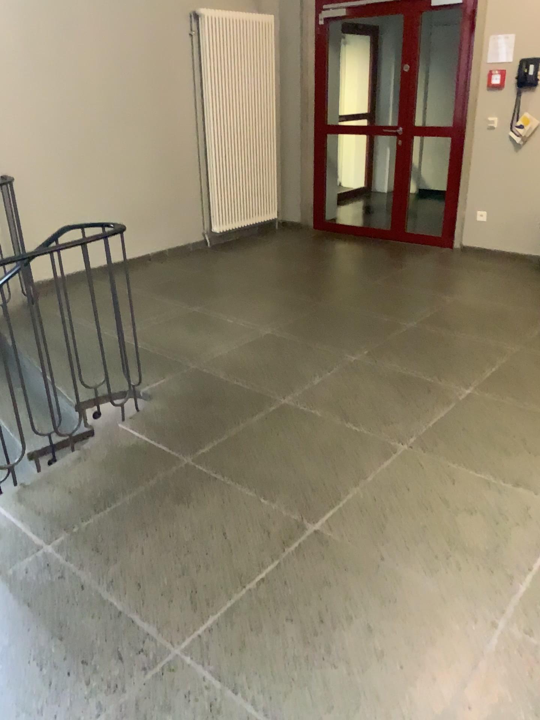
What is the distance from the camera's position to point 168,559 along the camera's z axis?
6.76 ft

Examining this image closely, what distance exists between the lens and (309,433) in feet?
9.15

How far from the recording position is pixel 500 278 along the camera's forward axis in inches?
195

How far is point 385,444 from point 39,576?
4.90 ft

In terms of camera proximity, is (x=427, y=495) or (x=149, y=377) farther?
(x=149, y=377)

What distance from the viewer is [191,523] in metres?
2.24

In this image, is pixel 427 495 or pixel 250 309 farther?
pixel 250 309

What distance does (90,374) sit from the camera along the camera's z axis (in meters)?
3.32

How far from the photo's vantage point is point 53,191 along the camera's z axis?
480cm

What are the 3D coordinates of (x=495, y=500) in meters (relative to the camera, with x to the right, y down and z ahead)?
(0.87, 0.57, 2.30)

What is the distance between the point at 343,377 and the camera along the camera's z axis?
10.8 ft

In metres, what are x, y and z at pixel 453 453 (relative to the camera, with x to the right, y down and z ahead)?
(0.80, 0.44, 2.61)

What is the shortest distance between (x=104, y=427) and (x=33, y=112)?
2.94 m

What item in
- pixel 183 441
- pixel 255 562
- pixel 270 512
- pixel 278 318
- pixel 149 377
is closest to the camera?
pixel 255 562

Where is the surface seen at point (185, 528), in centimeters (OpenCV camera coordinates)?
(-31, 65, 221)

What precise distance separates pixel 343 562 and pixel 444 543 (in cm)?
37

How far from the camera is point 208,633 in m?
1.78

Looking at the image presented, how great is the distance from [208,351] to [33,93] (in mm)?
2553

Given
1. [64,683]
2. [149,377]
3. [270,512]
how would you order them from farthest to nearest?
1. [149,377]
2. [270,512]
3. [64,683]

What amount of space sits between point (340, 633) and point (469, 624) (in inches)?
15.2

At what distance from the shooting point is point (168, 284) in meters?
4.95

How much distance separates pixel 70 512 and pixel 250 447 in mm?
807

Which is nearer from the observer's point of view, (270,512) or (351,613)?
(351,613)
